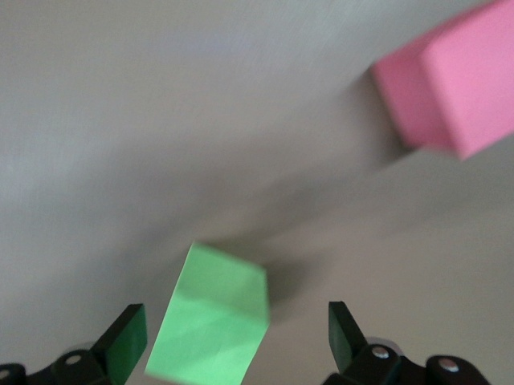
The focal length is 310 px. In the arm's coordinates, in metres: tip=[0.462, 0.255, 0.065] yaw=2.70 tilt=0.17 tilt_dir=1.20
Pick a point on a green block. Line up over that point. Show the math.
Green block: pixel (213, 325)
Going straight down, the gripper lands at: (242, 247)
Error right in the picture ≈ -0.015 m
Error up in the picture ≈ -0.018 m
Picture right, in the arm's axes = (cos(yaw), sin(yaw)) = (cos(2.70), sin(2.70)) = (-0.904, 0.427)
Picture up, in the arm's axes = (-sin(yaw), cos(yaw)) = (-0.427, -0.904)
Move = error right · picture right + error up · picture up = -0.015 · (-0.904, 0.427) + (-0.018) · (-0.427, -0.904) = (0.021, 0.010) m
Target = tip + move = (0.462, 0.255) + (0.021, 0.010) = (0.483, 0.265) m
Distance to move = √(0.021² + 0.010²) = 0.023 m
Lined up before the move (within 0.02 m)? 0.023 ≥ 0.02, so no
